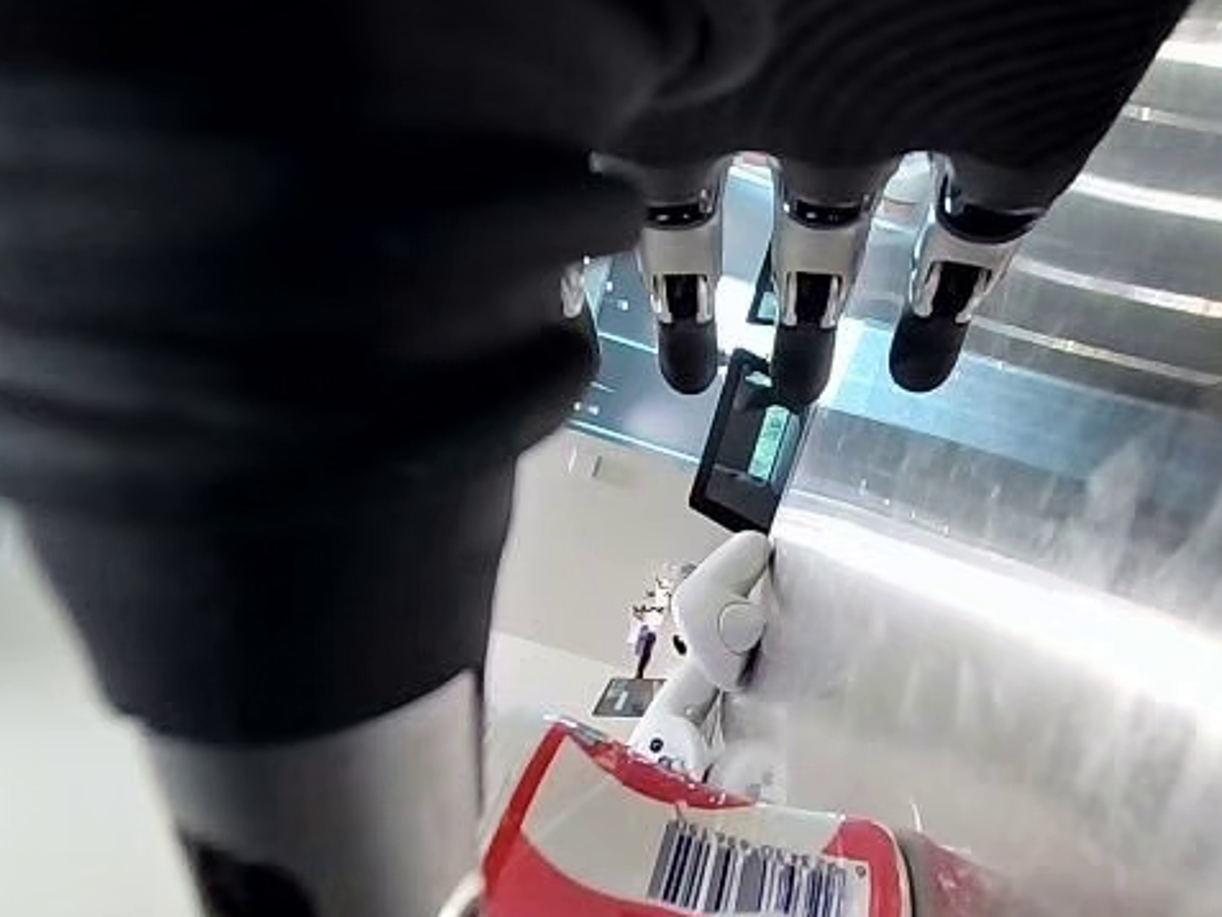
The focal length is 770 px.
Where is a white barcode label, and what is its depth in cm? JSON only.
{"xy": [708, 874], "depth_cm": 16.9}
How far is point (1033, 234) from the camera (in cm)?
23.6
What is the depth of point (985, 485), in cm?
22.1
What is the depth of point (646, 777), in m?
0.186
